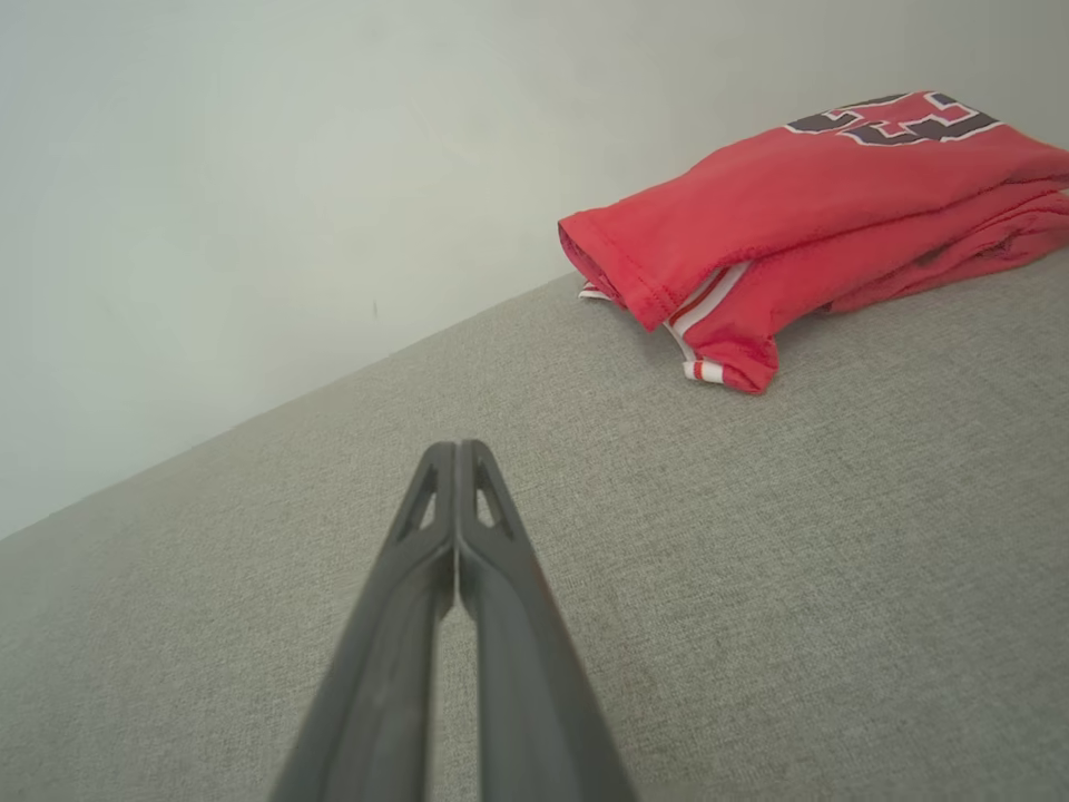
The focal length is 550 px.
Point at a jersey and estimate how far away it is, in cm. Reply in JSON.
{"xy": [810, 223], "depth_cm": 23.7}
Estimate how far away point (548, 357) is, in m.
0.336
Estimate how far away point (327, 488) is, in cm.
32.6
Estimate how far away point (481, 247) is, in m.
0.595
